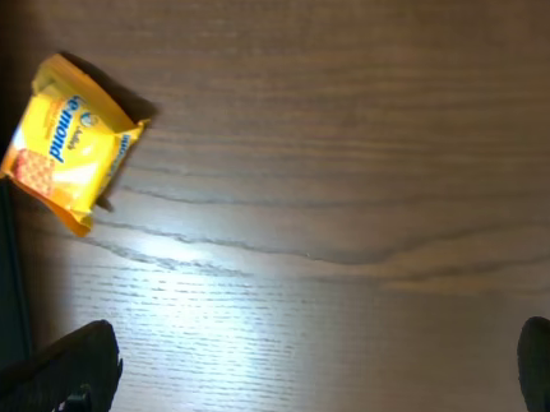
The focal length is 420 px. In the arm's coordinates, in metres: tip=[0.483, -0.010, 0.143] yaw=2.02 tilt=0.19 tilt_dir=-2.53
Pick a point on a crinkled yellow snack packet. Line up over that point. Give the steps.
Crinkled yellow snack packet: pixel (78, 133)
Where the gripper would land: (320, 196)
Gap right in the picture ≈ -0.126 m
Gap up in the picture ≈ 0.038 m
Picture right, in the arm's axes = (cos(yaw), sin(yaw)) = (cos(2.02), sin(2.02)) = (-0.434, 0.901)
Picture up, in the arm's axes = (-sin(yaw), cos(yaw)) = (-0.901, -0.434)
Move = gap right × picture right + gap up × picture up = -0.126 × (-0.434, 0.901) + 0.038 × (-0.901, -0.434) = (0.020, -0.130) m
New position = tip + move = (0.483, -0.010) + (0.020, -0.130) = (0.503, -0.140) m
Distance to move = √(0.020² + (-0.130)²) = 0.132 m
Lined up already (within 0.02 m)? 0.132 ≥ 0.02, so no
